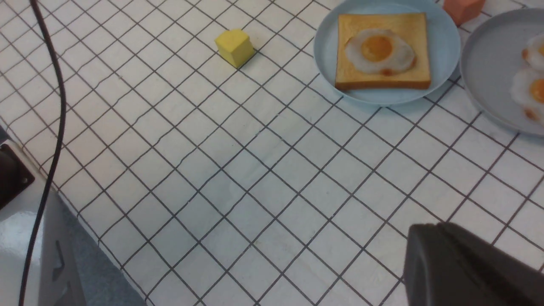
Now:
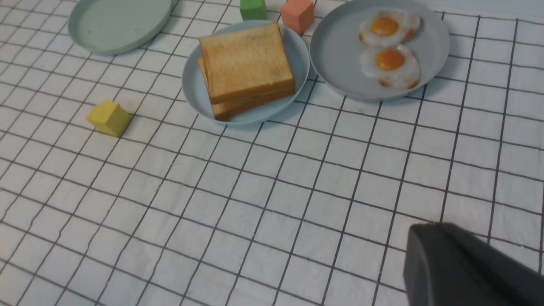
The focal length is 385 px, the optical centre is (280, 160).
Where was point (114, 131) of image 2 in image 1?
[235, 61]
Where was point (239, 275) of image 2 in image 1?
[307, 246]
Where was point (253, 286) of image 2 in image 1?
[316, 263]
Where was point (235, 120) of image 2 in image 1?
[353, 95]
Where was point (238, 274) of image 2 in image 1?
[306, 246]
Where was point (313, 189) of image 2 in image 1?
[408, 196]
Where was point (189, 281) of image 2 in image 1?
[260, 232]
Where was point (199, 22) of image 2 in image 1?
out of view
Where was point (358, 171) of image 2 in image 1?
[463, 196]
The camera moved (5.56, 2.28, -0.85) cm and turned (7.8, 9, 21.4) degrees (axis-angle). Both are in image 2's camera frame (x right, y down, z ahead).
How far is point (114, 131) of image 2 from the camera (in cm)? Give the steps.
In image 1: (235, 61)
Lens distortion: small
With the camera's turn undone = (235, 61) rotated by (-7.8, -9, -21.4) degrees = (151, 146)
Shift in x = 151 - 114 = 37 px
Pixels from centre = 151 - 280 = -129 px
Depth = (focal length * move right - pixels from centre * move ahead) / shift = (385 * 5.56 - (-129) * (-0.85)) / 37 = (2140.6 - 109.65) / 37 = 2030.95 / 37 = 54.9 cm
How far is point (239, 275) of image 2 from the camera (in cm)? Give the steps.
In image 1: (307, 246)
Lens distortion: small
With the camera's turn undone = (307, 246) rotated by (-7.8, -9, -21.4) degrees = (288, 296)
Shift in x = 288 - 239 = 49 px
Pixels from centre = 288 - 280 = 8 px
Depth = (focal length * move right - pixels from centre * move ahead) / shift = (385 * 5.56 - 8 * (-0.85)) / 49 = (2140.6 - (-6.8)) / 49 = 2147.4 / 49 = 43.8 cm
